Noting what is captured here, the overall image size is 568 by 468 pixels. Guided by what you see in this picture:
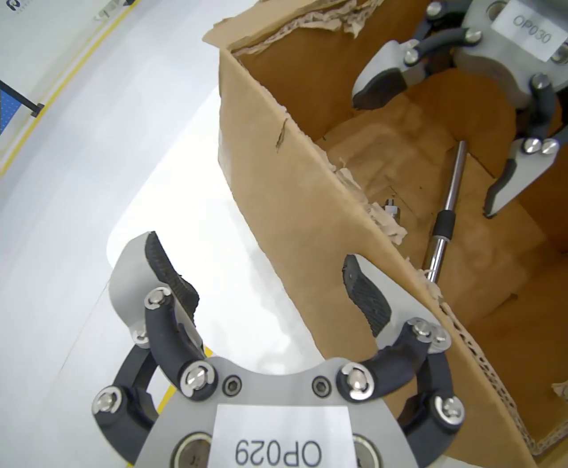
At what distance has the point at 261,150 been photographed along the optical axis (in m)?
0.148

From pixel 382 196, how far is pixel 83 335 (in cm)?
149.8

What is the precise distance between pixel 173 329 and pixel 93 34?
3000mm

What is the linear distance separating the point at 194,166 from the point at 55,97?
239.9cm

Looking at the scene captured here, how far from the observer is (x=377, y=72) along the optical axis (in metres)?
0.137

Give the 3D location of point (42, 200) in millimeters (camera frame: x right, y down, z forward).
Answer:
(-1576, -247, 1347)

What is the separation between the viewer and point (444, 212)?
240 millimetres

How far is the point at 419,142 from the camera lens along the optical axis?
10.73 inches

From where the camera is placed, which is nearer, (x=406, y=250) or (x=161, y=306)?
(x=161, y=306)

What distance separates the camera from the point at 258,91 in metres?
0.129

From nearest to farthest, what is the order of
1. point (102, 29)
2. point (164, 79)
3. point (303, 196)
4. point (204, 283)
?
point (303, 196)
point (204, 283)
point (164, 79)
point (102, 29)

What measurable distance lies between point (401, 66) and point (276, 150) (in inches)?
3.85

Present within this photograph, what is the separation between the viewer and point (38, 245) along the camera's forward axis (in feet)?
4.143

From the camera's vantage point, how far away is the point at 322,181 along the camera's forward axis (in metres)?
0.115

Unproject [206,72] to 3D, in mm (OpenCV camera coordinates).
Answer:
(-423, -1046, 1307)

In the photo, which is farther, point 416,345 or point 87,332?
point 87,332

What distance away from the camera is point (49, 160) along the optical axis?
143.4 centimetres

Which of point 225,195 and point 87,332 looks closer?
point 225,195

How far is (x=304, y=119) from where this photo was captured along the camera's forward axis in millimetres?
254

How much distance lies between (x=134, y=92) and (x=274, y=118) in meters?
1.841

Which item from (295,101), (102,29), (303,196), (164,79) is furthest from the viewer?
(102,29)

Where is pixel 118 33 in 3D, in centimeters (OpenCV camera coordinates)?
(-133.7, -175.1, 166.1)

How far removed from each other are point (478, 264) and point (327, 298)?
20.6 centimetres
